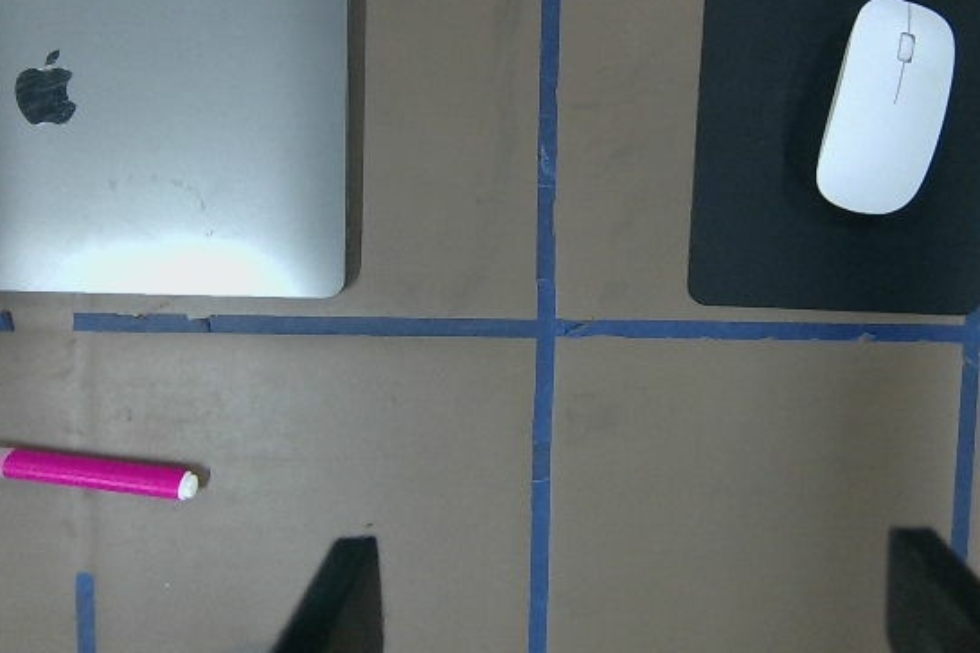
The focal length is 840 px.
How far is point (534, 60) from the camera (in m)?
0.444
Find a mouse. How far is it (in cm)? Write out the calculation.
Pixel: (896, 74)
Edge pixels: (860, 213), (916, 5)
Apparent span = sqrt((916 - 860)^2 + (213 - 5)^2) = 215 px
True span: about 11.2 cm
Distance = focal length * true span / apparent span = 840 * 11.2 / 215 = 43.8 cm
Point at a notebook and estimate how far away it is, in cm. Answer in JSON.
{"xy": [169, 8], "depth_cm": 42.9}
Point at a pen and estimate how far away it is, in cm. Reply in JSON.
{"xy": [72, 470], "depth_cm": 43.9}
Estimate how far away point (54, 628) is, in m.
0.454
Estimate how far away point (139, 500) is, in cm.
45.1
